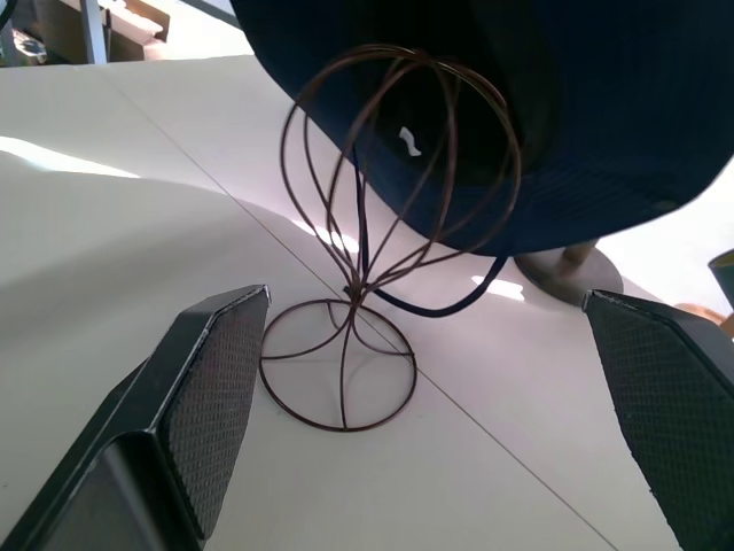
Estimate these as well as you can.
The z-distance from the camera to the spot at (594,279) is 61.0cm.
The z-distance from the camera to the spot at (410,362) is 44.3cm.
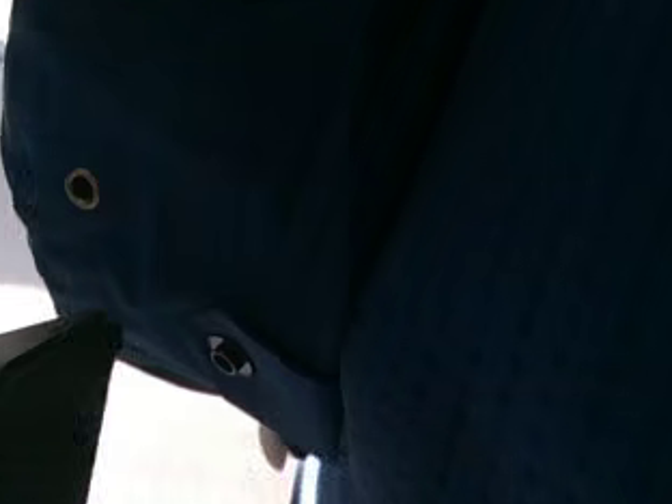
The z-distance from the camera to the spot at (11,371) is 7.6cm.
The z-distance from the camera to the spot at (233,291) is 10.6cm.
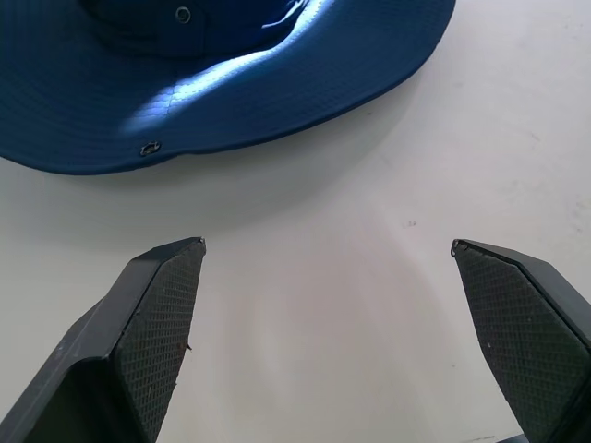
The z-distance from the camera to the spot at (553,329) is 6.4cm.
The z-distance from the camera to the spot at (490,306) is 8.4cm.
